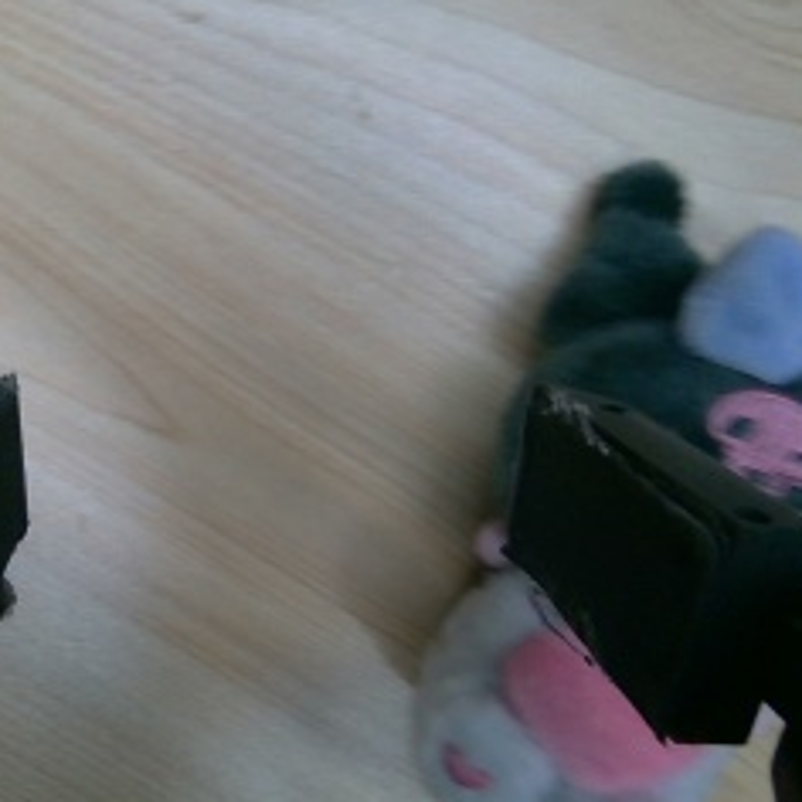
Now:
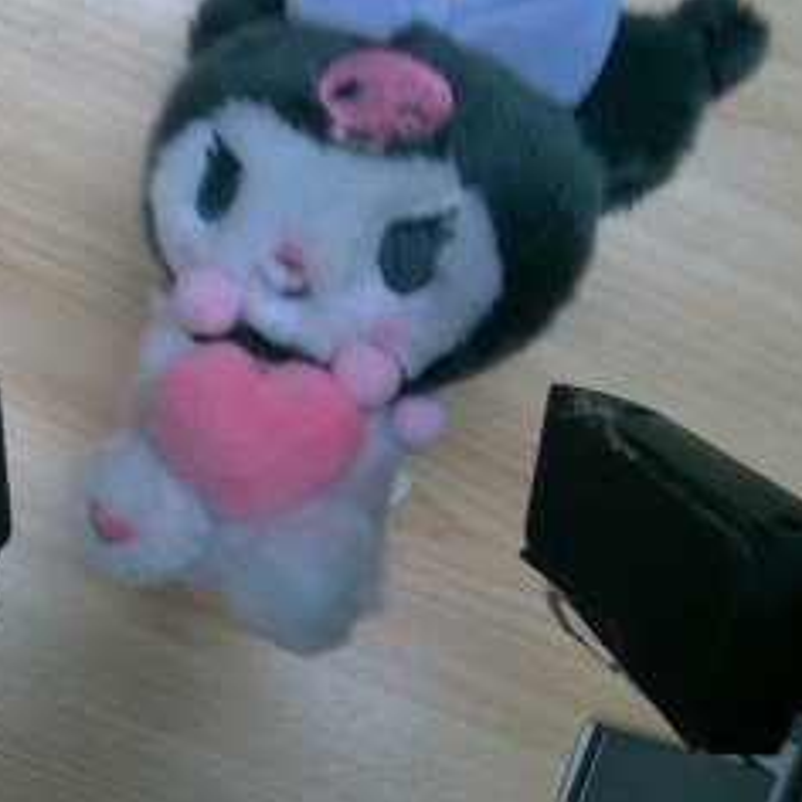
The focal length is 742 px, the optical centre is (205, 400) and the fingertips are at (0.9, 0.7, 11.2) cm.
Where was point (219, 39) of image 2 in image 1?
[587, 325]
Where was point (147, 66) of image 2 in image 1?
[485, 310]
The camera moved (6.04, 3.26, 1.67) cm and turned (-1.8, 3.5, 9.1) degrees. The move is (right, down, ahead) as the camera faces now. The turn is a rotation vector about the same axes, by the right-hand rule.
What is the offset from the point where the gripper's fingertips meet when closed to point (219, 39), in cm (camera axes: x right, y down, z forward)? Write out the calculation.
Match in image 1: (587, 325)
Lens distortion: small
Without the rotation = (587, 325) rotated by (1.8, -3.5, -9.1) degrees = (515, 249)
Shift in x = 515 − 219 = 296 px
Pixels from centre = 515 − 205 = 310 px
Depth = (focal length × move right − pixels from centre × move ahead) ÷ shift = (742 × 6.04 − 310 × 1.67) ÷ 296 = (4481.68 − 517.7) ÷ 296 = 3963.98 ÷ 296 = 13.4 cm
Right of the camera = (x − centre x) × depth ÷ focal length = (219 − 205) × 13.4 ÷ 742 = 0.3 cm
Down from the camera = (y − centre y) × depth ÷ focal length = (39 − 400) × 13.4 ÷ 742 = -6.5 cm
From the fingertips = (right, down, depth) − fingertips = (0.3, -6.5, 13.4) − (0.9, 0.7, 11.2) = (-0.6, -7.2, 2.2) cm
Between the fingers? no
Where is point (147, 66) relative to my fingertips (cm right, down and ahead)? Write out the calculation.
Match in image 1: (485, 310)
Lens distortion: small
Without the rotation = (485, 310) rotated by (1.8, -3.5, -9.1) degrees = (417, 249)
Shift in x = 417 − 147 = 270 px
Pixels from centre = 417 − 205 = 212 px
Depth = (focal length × move right − pixels from centre × move ahead) ÷ shift = (742 × 6.04 − 212 × 1.67) ÷ 270 = (4481.68 − 354.04) ÷ 270 = 4127.64 ÷ 270 = 15.3 cm
Right of the camera = (x − centre x) × depth ÷ focal length = (147 − 205) × 15.3 ÷ 742 = -1.2 cm
Down from the camera = (y − centre y) × depth ÷ focal length = (66 − 400) × 15.3 ÷ 742 = -6.9 cm
From the fingertips = (right, down, depth) − fingertips = (-1.2, -6.9, 15.3) − (0.9, 0.7, 11.2) = (-2.1, -7.6, 4.1) cm
Between the fingers? no
